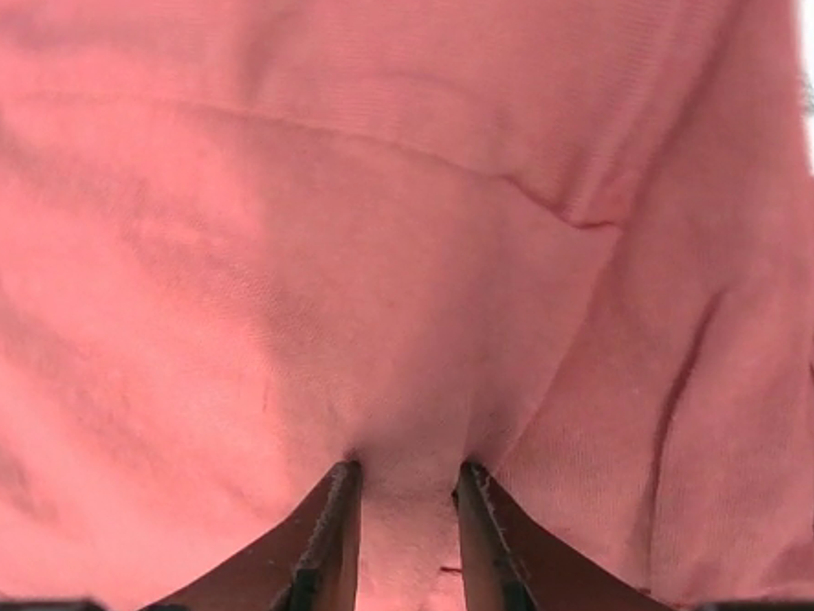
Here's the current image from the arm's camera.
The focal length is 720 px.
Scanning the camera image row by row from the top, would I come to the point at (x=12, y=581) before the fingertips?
No

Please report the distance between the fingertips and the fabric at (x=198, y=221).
About 66 millimeters

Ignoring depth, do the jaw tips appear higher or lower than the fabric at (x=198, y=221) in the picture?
Lower

